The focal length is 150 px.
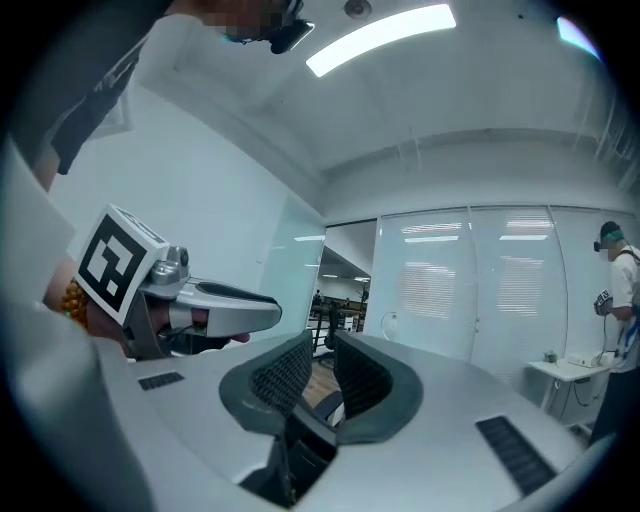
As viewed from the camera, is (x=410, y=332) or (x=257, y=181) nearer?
(x=410, y=332)

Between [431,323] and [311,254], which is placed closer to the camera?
[431,323]

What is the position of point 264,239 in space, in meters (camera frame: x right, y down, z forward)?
(-0.670, -0.180, 1.713)

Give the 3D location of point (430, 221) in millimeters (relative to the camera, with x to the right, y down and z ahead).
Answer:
(1220, -372, 1456)

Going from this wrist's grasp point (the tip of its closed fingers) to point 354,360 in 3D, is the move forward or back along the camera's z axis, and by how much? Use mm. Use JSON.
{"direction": "back", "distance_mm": 33}

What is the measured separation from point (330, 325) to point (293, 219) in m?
1.962

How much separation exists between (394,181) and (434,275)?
4.462 feet

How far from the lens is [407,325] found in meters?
1.317

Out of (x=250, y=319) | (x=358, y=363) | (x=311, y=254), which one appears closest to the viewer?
(x=358, y=363)

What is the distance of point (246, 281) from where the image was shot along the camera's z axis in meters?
1.539

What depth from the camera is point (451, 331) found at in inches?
40.48

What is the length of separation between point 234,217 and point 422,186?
223.6cm

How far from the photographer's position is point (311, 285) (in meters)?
2.261

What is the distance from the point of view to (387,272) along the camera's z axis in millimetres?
1642

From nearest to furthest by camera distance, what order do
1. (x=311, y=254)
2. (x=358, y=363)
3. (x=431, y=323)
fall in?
(x=358, y=363)
(x=431, y=323)
(x=311, y=254)

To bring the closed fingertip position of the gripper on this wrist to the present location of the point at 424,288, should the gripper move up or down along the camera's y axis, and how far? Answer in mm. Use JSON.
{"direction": "down", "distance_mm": 286}

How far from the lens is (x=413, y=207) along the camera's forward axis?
161.1cm

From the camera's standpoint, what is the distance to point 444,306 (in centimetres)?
114.6

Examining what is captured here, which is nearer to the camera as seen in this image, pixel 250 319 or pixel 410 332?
pixel 250 319

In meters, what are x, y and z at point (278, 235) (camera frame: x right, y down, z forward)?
(-0.539, -0.242, 1.852)

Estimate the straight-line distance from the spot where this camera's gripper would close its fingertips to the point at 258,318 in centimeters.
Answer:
5.7

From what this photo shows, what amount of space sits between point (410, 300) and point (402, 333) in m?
0.347

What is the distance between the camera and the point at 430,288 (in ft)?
4.221

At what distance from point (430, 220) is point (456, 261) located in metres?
0.538

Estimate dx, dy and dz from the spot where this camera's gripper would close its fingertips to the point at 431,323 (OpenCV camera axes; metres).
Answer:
(1.052, 0.601, 1.070)

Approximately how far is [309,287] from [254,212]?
129.6 cm

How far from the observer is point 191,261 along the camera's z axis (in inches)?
45.06
